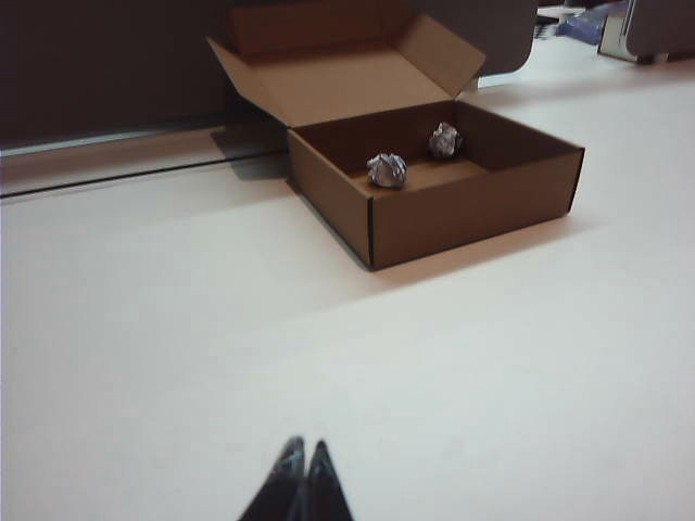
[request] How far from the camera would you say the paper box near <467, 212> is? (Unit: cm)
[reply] 39.8 cm from the camera.
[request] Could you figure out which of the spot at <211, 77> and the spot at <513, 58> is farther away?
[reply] I'd go with the spot at <513, 58>.
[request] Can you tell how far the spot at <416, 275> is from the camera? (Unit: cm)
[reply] I'd estimate 38.4 cm.
